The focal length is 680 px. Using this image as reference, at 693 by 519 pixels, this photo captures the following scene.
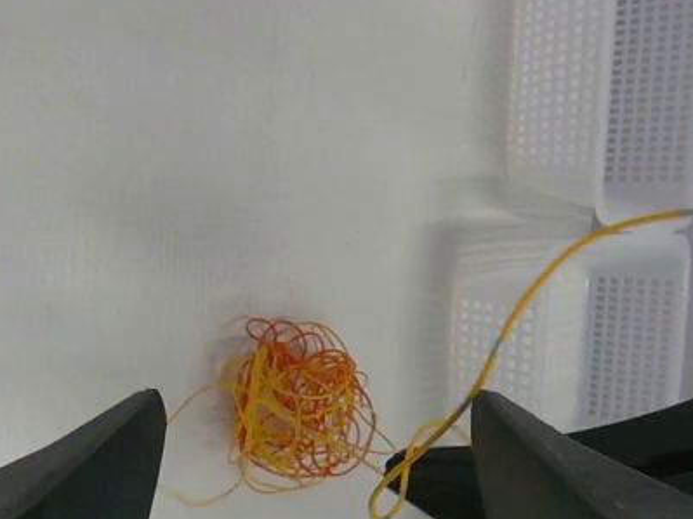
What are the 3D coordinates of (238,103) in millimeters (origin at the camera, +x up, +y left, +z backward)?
(92, 64, -411)

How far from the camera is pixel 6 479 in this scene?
0.09m

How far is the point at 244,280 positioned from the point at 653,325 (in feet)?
1.74

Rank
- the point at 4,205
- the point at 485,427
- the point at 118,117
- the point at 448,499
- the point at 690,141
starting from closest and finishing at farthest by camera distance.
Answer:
the point at 485,427 < the point at 448,499 < the point at 4,205 < the point at 118,117 < the point at 690,141

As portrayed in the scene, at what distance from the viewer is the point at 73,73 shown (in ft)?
1.10

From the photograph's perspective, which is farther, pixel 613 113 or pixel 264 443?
pixel 613 113

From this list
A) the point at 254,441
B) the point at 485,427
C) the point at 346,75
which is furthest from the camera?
the point at 346,75

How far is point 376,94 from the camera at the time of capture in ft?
1.65

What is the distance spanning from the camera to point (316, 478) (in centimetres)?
47.2

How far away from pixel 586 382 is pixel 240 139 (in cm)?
55.5

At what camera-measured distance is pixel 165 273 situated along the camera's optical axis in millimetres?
378

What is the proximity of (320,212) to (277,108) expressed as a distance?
0.07 metres

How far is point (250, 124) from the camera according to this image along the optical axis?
418 mm

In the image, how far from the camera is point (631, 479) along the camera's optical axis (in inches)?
3.60

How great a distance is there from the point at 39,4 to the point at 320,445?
291 millimetres

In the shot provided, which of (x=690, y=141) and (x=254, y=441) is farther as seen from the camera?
(x=690, y=141)

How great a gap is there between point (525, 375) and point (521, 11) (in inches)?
12.87

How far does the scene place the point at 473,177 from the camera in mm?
605

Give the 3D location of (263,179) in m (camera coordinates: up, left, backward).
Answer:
(0.049, 0.052, -0.428)

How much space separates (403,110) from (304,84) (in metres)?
0.10

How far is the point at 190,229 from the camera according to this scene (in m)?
0.39

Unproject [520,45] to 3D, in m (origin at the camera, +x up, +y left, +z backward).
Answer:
(0.189, -0.154, -0.631)

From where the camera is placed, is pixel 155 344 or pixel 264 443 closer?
pixel 155 344
